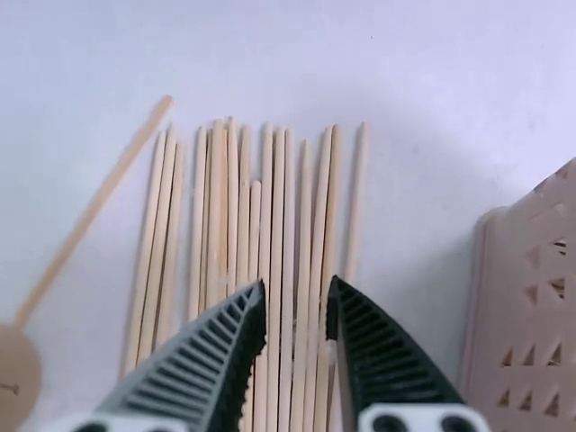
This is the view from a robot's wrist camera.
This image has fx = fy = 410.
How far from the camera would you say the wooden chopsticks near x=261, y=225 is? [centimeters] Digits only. 21.7
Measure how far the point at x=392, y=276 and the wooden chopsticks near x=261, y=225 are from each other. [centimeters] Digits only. 7.4
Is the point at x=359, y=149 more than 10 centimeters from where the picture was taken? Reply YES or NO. YES
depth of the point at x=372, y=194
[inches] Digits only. 8.9
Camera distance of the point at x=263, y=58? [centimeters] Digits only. 24.1
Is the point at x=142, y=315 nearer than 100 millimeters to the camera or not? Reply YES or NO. NO
